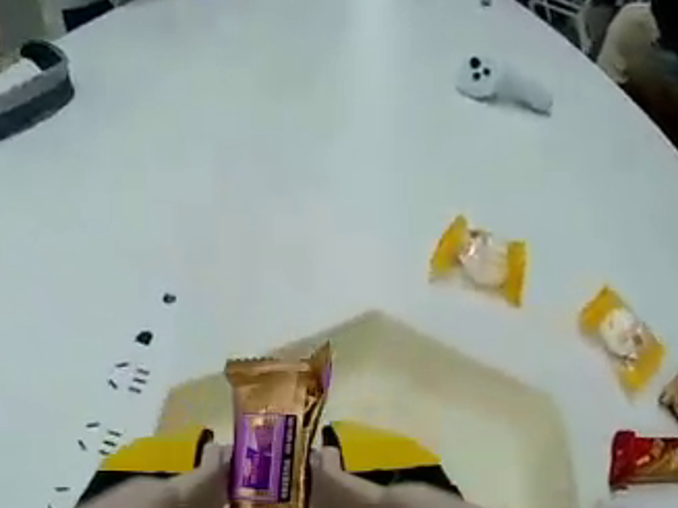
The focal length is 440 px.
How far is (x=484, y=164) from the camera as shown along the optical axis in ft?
1.35

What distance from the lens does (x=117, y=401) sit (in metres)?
0.21

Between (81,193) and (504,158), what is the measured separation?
0.41 m

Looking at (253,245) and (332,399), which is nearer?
(332,399)

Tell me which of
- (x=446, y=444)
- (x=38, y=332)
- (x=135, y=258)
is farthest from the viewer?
(x=135, y=258)

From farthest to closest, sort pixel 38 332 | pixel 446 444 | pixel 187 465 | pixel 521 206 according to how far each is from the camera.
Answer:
pixel 521 206 > pixel 38 332 > pixel 446 444 > pixel 187 465

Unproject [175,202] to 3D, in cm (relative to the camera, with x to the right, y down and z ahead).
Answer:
(-13.4, -4.2, 34.1)

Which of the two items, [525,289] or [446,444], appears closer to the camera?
[446,444]

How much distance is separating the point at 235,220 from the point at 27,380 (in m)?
0.19

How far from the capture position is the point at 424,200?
36.2cm

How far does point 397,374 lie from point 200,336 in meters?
0.12

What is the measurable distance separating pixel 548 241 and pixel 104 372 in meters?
0.34

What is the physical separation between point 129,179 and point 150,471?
34.1 cm

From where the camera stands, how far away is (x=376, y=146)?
1.384 ft

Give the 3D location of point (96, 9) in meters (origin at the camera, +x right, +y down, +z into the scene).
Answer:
(-0.700, -0.735, 1.011)

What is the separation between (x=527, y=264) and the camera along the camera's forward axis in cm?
31.6

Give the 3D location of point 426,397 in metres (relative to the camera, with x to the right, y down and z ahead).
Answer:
(0.049, 0.077, 0.225)

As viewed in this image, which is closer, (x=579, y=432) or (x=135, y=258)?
(x=579, y=432)

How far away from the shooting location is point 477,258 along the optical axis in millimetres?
292

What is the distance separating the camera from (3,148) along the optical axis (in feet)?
1.30

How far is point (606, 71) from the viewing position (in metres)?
0.97

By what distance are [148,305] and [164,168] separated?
0.16 metres

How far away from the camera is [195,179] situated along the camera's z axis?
365 millimetres
